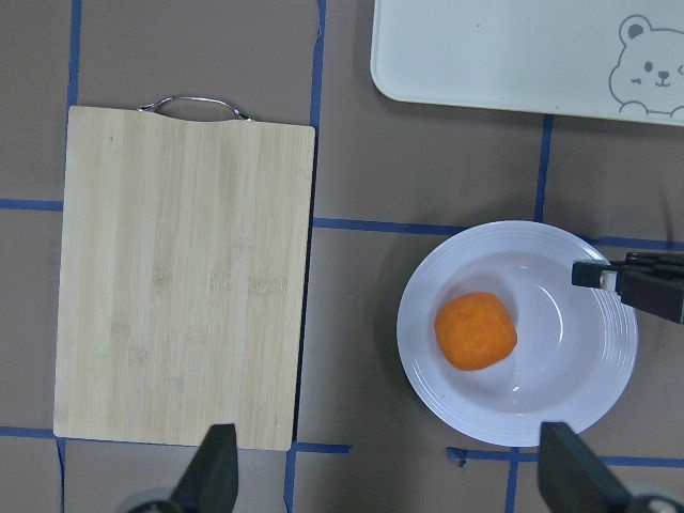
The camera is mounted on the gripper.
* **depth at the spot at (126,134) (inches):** 18.8
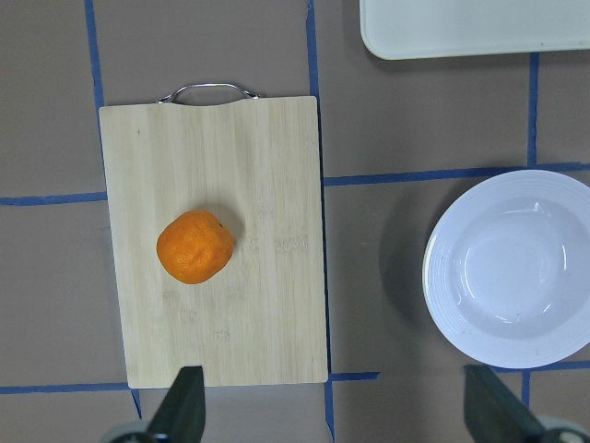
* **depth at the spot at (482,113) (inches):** 18.7
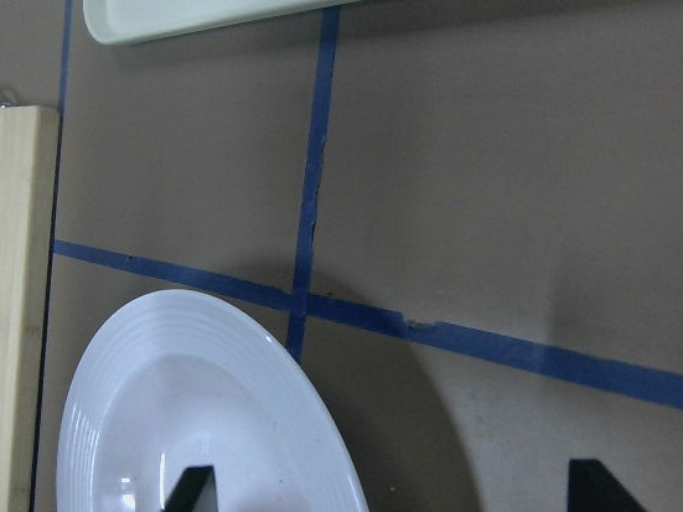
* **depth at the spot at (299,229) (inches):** 10.0
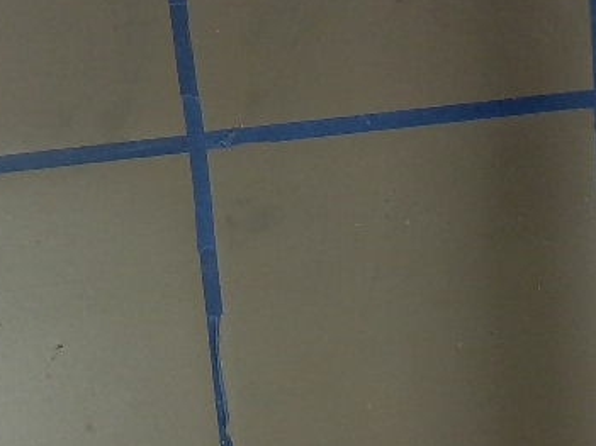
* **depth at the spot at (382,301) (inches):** 18.6
